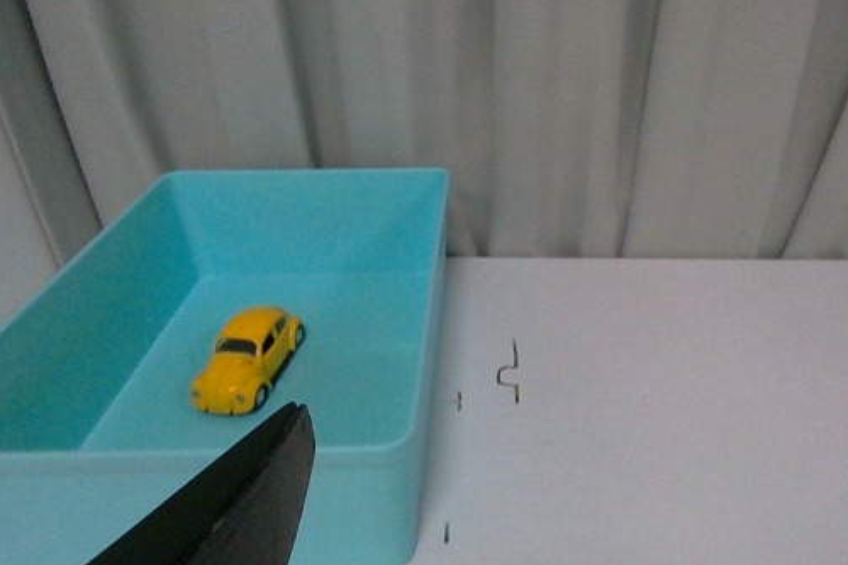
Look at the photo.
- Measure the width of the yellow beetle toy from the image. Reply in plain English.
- 4.5 cm or so.
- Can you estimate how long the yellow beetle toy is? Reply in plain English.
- It's 8.2 cm long.
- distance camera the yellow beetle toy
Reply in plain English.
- It's 44.6 cm away.
